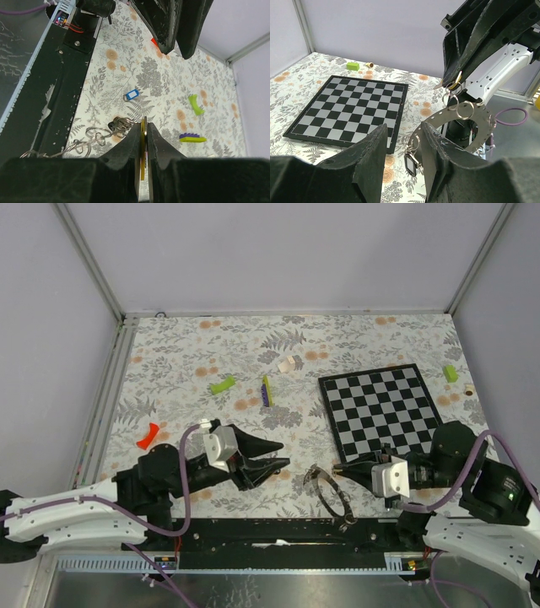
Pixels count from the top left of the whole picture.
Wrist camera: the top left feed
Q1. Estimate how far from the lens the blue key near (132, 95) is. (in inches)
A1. 21.5 in

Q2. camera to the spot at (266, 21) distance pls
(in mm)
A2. 780 mm

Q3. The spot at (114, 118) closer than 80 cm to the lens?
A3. Yep

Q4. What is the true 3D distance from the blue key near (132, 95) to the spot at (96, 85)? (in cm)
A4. 10.8 cm

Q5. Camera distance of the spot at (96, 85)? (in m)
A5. 0.506 m

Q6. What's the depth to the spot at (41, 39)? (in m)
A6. 0.474 m

